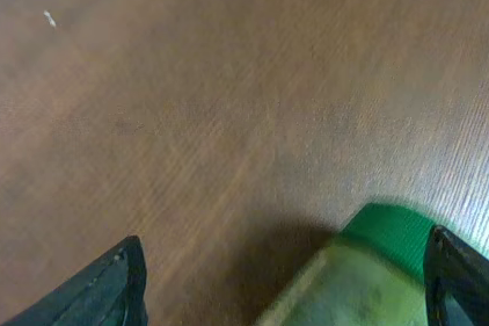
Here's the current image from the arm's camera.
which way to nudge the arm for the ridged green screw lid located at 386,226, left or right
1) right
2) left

1)

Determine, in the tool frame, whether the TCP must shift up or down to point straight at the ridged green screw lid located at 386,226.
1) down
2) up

1)

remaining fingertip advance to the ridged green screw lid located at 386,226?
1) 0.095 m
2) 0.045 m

2)

